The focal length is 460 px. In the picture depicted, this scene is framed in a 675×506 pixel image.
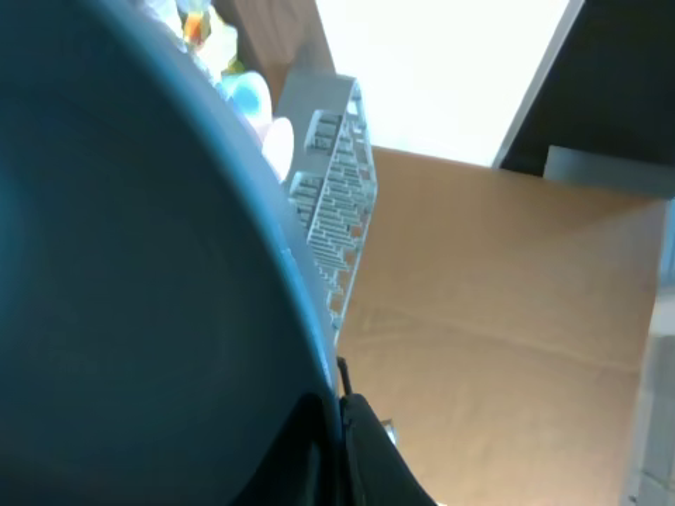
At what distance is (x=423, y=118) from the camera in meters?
1.022

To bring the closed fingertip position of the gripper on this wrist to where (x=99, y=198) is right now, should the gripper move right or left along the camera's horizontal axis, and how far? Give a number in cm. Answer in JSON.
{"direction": "left", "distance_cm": 5.5}

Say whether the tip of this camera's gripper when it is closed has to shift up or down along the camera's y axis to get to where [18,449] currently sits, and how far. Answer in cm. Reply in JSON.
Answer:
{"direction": "down", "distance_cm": 2.5}

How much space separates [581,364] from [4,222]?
3.813 ft

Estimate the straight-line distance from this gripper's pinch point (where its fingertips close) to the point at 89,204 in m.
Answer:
0.076

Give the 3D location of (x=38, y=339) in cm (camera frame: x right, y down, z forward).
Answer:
(-8.5, 2.5, 12.7)

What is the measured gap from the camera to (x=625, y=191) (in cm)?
111.1

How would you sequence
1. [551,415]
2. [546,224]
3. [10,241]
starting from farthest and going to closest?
1. [546,224]
2. [551,415]
3. [10,241]

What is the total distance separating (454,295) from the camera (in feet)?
3.703

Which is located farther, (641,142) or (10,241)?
(641,142)

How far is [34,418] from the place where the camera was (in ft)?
0.432

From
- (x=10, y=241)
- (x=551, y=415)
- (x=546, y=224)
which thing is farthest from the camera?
(x=546, y=224)

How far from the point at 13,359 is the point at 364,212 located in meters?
0.985

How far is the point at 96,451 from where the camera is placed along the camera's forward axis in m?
0.132

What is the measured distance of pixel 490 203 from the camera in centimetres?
116.0

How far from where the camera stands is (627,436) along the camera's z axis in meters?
1.001

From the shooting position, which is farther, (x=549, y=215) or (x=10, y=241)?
(x=549, y=215)

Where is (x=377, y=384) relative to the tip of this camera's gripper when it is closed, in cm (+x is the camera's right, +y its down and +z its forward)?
(10.0, 28.6, 102.0)

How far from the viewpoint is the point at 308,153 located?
632 mm

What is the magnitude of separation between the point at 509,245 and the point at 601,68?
44.6cm

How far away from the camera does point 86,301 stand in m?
0.122

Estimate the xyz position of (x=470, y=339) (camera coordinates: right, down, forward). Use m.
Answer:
(0.318, 0.207, 1.102)

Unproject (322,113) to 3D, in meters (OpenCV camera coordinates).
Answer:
(-0.021, -0.197, 0.643)

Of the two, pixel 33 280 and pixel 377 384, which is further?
pixel 377 384

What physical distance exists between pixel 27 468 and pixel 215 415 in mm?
65

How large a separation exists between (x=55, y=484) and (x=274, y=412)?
78mm

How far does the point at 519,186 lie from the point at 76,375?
117.6 centimetres
